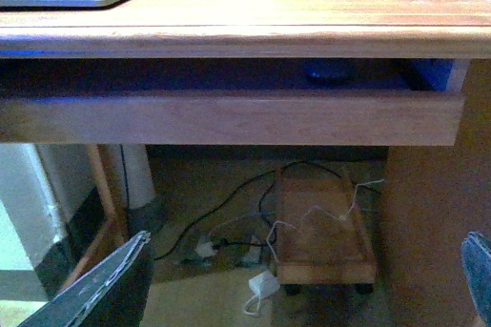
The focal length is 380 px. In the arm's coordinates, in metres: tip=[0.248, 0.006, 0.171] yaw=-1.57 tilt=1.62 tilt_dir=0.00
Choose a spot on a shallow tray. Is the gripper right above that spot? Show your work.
Shallow tray: at (216, 117)
Going straight down, the gripper lands at: (303, 246)
Error right in the image ≈ -0.062 m
Error up in the image ≈ 0.246 m
Image right, in the arm's axes = (cos(yaw), sin(yaw)) = (cos(-1.57), sin(-1.57)) = (0.001, -1.000)
Image up, in the arm's axes = (-sin(yaw), cos(yaw)) = (1.000, 0.001)
Move = error right · image right + error up · image up = -0.062 · (0.001, -1.000) + 0.246 · (1.000, 0.001) = (0.246, 0.062) m
Target = tip + move = (0.248, 0.006) + (0.246, 0.062) = (0.494, 0.068) m
Distance to move = √(0.246² + 0.062²) = 0.254 m
Lined up (within 0.02 m)? 0.254 ≥ 0.02, so no
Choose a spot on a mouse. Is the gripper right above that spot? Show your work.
Mouse: at (330, 71)
Going straight down, the gripper lands at: (303, 246)
Error right in the image ≈ 0.043 m
Error up in the image ≈ 0.270 m
Image right, in the arm's axes = (cos(yaw), sin(yaw)) = (cos(-1.57), sin(-1.57)) = (0.001, -1.000)
Image up, in the arm's axes = (-sin(yaw), cos(yaw)) = (1.000, 0.001)
Move = error right · image right + error up · image up = 0.043 · (0.001, -1.000) + 0.270 · (1.000, 0.001) = (0.270, -0.043) m
Target = tip + move = (0.248, 0.006) + (0.270, -0.043) = (0.518, -0.037) m
Distance to move = √(0.270² + (-0.043)²) = 0.273 m
Lined up (within 0.02 m)? 0.273 ≥ 0.02, so no
